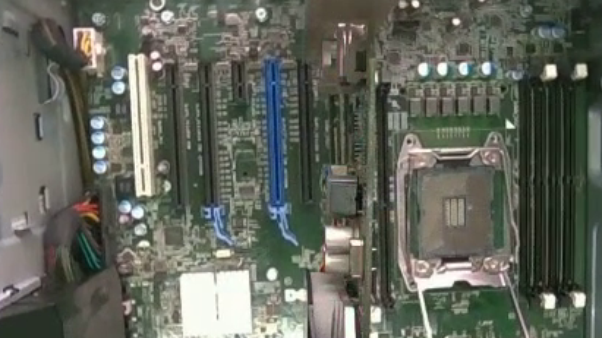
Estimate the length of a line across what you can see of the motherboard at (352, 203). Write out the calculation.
True size ~ 30.9 cm
Edge pixels: (104, 220), (582, 189)
Size in the image = sqrt((582 - 104)**2 + (220 - 189)**2) = 479 px
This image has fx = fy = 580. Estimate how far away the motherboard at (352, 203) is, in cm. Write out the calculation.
Depth = focal length * true size / size in the image = 580 * 30.9 / 479 = 37.4 cm
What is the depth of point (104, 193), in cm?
34.5
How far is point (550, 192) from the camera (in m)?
0.381
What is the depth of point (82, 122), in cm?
35.4
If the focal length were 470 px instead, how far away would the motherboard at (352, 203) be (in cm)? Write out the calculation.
Depth = focal length * true size / size in the image = 470 * 30.9 / 479 = 30.3 cm
